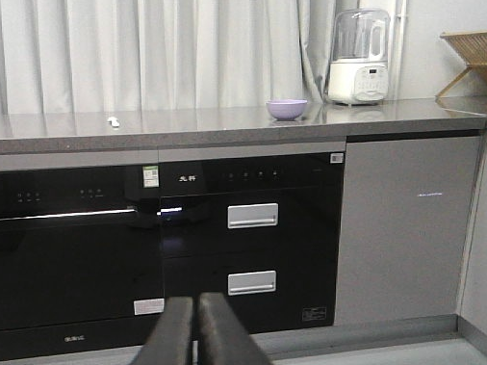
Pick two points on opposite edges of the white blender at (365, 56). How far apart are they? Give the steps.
Physical span ≈ 22.7 cm
Edge pixels: (331, 55), (388, 57)
Apparent span = √((388 - 331)² + (57 - 55)²) = 57 px
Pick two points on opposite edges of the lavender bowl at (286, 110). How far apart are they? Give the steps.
Physical span ≈ 11.0 cm
Edge pixels: (269, 110), (304, 110)
Apparent span = 304 - 269 = 35 px
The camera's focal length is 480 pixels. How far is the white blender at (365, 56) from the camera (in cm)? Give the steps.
Distance = focal length × physical span / apparent span = 480 × 22.7 / 57 = 191.2 cm
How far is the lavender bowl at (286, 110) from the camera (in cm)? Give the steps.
Distance = focal length × physical span / apparent span = 480 × 11.0 / 35 = 150.9 cm
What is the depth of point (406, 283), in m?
1.67
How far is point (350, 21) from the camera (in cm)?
196.4
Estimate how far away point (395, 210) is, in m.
1.57
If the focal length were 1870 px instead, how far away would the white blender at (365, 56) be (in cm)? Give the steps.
Distance = focal length × physical span / apparent span = 1870 × 22.7 / 57 = 744.7 cm
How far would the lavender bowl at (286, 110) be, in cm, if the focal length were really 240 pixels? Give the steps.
Distance = focal length × physical span / apparent span = 240 × 11.0 / 35 = 75.4 cm
